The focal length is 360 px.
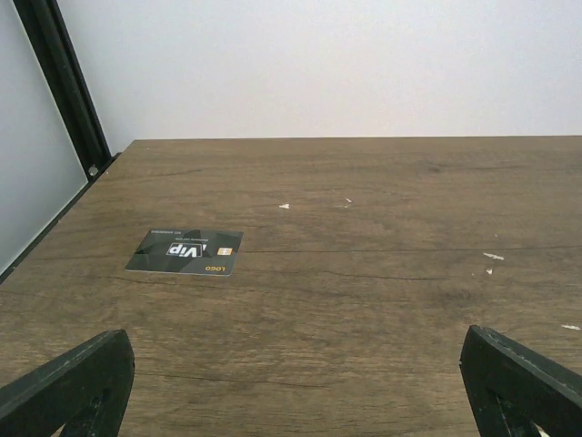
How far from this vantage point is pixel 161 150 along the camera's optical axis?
0.457m

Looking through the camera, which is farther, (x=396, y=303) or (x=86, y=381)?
(x=396, y=303)

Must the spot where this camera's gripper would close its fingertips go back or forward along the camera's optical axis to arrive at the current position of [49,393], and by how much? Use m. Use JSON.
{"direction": "back", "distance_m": 0.030}

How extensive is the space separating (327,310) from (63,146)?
400 millimetres

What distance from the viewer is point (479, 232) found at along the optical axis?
307 millimetres

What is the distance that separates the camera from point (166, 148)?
1.515 feet

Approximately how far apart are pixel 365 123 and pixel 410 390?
350 mm

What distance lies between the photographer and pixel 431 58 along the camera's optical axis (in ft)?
1.367

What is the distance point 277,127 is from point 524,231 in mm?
307

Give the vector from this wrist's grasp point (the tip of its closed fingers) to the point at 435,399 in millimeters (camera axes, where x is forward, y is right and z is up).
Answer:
(96, 76, -61)

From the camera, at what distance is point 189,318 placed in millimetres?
240

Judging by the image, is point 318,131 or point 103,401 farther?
point 318,131

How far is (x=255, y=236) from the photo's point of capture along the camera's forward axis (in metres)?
0.311

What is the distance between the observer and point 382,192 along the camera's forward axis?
1.193ft

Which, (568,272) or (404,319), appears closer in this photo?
(404,319)

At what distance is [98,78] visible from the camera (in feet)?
1.441

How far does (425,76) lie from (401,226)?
0.726 feet

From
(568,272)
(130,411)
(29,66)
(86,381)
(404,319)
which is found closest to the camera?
(86,381)

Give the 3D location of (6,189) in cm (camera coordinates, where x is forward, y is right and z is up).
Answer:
(35.3, -28.9, 3.2)

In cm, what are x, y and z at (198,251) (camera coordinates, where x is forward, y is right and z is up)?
(29.5, -8.0, -2.5)

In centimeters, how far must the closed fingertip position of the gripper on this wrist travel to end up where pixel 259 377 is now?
12.4

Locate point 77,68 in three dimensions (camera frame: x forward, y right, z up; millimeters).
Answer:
(426, -262, 185)

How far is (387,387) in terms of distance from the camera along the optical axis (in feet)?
0.649

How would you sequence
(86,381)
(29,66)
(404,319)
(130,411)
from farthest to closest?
(29,66), (404,319), (130,411), (86,381)

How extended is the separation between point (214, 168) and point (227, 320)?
22.3cm

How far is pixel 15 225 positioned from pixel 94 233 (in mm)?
115

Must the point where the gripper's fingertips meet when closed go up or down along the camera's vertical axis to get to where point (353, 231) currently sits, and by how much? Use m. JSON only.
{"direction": "up", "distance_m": 0.026}
